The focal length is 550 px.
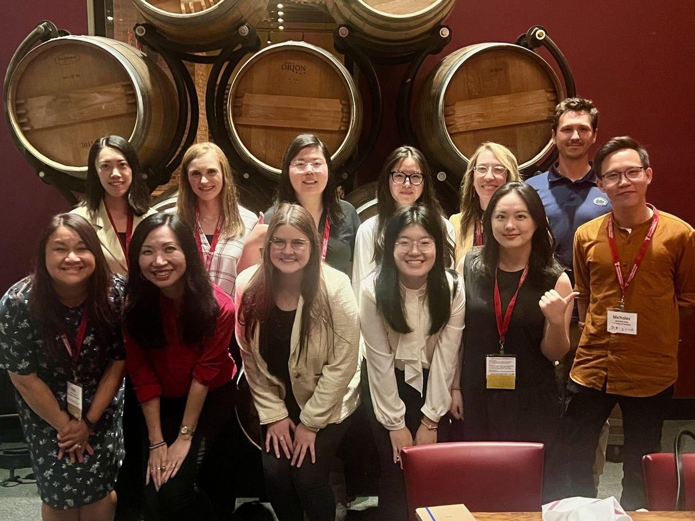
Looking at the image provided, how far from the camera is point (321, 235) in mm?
2422

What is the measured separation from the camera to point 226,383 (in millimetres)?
2139

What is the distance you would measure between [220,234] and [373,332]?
32.7 inches

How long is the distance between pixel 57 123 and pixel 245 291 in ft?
4.37

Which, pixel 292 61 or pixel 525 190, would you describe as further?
pixel 292 61

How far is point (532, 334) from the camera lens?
1.99 m

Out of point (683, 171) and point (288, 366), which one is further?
point (683, 171)

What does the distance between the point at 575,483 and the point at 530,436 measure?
1.34 ft

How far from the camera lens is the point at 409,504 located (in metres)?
1.42

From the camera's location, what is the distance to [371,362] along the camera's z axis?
205 centimetres

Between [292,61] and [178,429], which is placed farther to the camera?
[292,61]

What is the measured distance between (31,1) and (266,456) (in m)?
3.08

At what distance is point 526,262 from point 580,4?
2.24 metres

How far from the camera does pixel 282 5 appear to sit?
3.23 metres

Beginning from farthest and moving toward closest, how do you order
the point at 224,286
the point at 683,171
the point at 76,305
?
the point at 683,171, the point at 224,286, the point at 76,305

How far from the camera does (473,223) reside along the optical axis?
8.26 feet

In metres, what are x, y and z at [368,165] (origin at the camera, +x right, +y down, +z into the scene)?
(0.13, -0.60, 3.46)

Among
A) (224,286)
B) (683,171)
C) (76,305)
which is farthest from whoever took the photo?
(683,171)

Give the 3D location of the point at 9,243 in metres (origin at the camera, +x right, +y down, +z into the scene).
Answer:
(-2.16, -0.11, 3.50)

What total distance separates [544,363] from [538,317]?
18cm

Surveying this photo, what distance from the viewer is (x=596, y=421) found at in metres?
2.17

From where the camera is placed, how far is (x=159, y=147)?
2.75 metres

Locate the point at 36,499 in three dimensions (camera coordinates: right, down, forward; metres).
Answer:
(-1.49, 1.15, 2.63)
